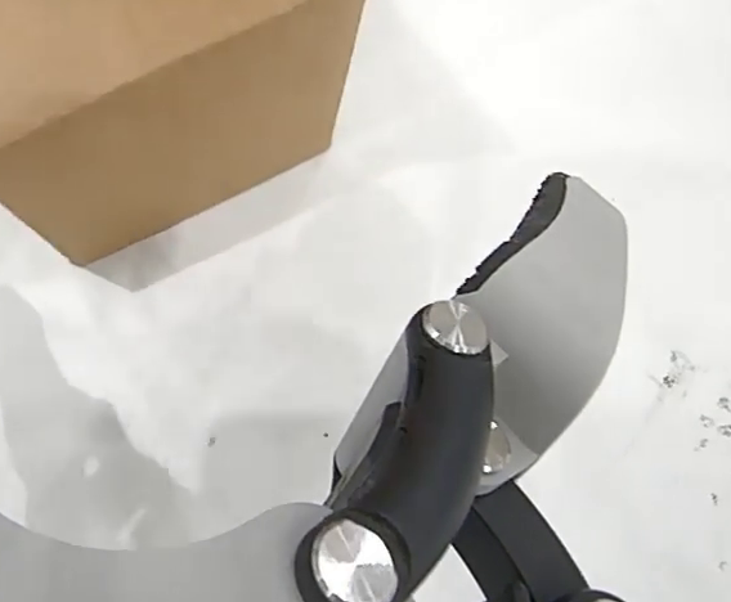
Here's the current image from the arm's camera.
**Say the depth of pixel (137, 417).**
159 mm

**What depth would a depth sensor at the camera report for pixel (88, 497)?**
155 mm

**Compare pixel (516, 170) with pixel (57, 452): which one is closer to the camera?**
pixel (57, 452)

**Which is nearer to us in this shot, pixel (44, 407) or pixel (385, 103)?**
pixel (44, 407)

